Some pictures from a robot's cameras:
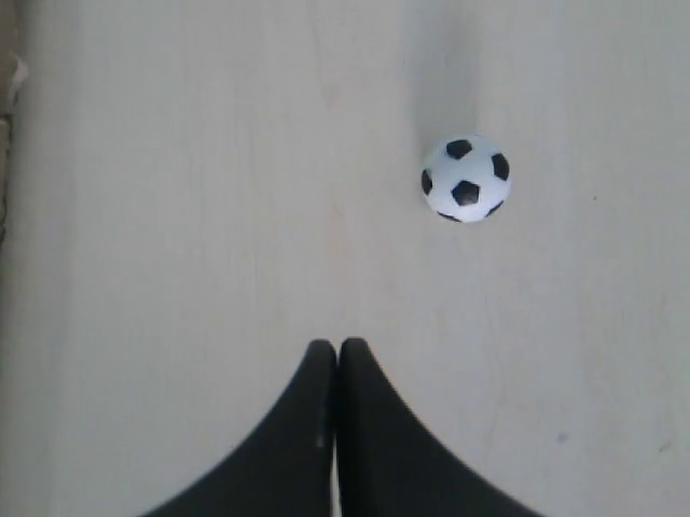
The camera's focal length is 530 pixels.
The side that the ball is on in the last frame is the right.
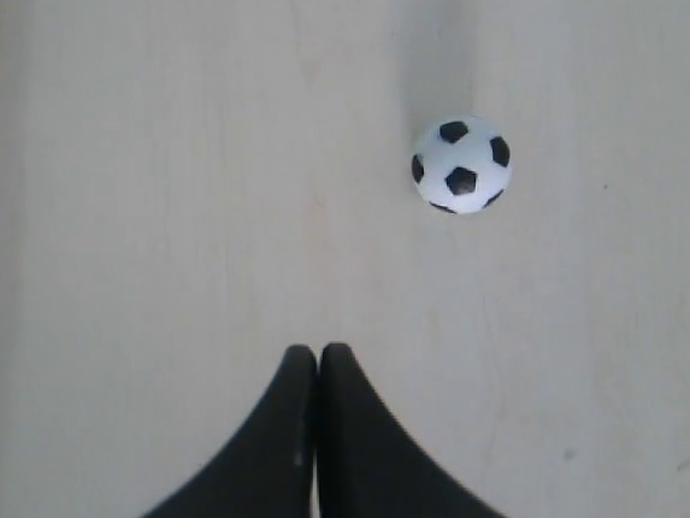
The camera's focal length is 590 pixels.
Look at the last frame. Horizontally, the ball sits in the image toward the right.
